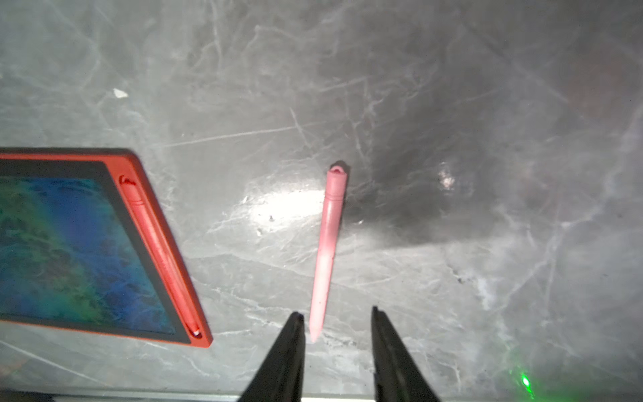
From the viewpoint of this photo, the spot at pixel column 318, row 212 is 0.116 m away.
In terms of distance to the camera, between the spot at pixel column 170, row 201 and the spot at pixel column 106, row 81 the larger belongs to the spot at pixel column 170, row 201.
The Euclidean distance from the spot at pixel column 209, row 299 to the spot at pixel column 318, row 212 measures 0.106 m.
Seen from the camera, the spot at pixel column 209, row 299 lies at a depth of 0.157 m.
